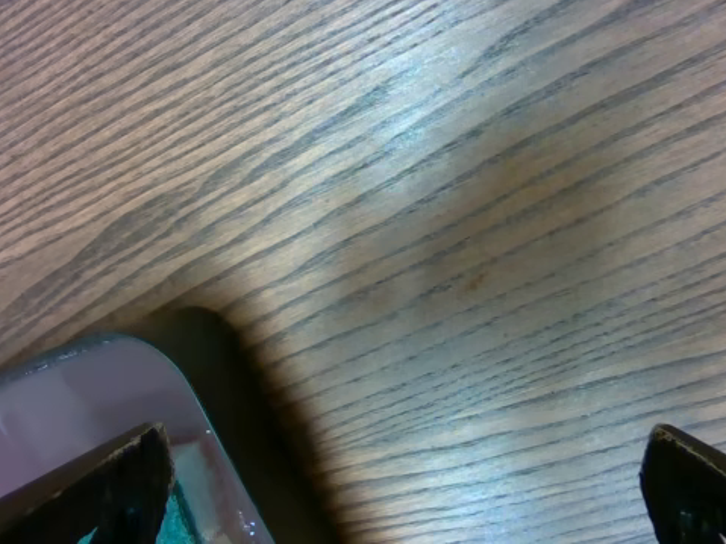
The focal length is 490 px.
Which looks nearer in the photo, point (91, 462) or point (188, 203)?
point (91, 462)

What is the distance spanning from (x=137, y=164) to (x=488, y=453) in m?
0.168

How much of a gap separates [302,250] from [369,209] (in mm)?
29

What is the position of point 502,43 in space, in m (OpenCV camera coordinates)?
(0.043, -0.070, 0.146)

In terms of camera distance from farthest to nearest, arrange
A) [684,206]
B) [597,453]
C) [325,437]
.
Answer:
[325,437], [597,453], [684,206]

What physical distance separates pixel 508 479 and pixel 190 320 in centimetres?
13.3

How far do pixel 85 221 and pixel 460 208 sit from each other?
0.463ft

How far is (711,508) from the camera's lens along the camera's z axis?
0.231 ft

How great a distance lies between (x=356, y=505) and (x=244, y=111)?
0.159 m

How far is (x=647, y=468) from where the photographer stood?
8.9cm

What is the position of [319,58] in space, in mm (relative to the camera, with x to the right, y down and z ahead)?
(-14, -69, 159)

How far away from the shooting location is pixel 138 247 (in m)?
0.193

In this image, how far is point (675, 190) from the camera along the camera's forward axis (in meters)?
0.145

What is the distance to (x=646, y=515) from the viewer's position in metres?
0.177

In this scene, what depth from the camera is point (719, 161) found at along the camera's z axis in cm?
14.0

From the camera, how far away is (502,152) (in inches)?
6.07

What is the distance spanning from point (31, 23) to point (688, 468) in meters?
0.228

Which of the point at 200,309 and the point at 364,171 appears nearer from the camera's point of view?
the point at 364,171

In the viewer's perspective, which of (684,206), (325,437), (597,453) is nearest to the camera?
(684,206)

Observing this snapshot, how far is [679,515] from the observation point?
0.259ft

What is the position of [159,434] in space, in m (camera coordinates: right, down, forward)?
(-0.038, 0.030, 0.095)

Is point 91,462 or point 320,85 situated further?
point 320,85

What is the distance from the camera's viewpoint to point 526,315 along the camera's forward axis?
6.56 inches
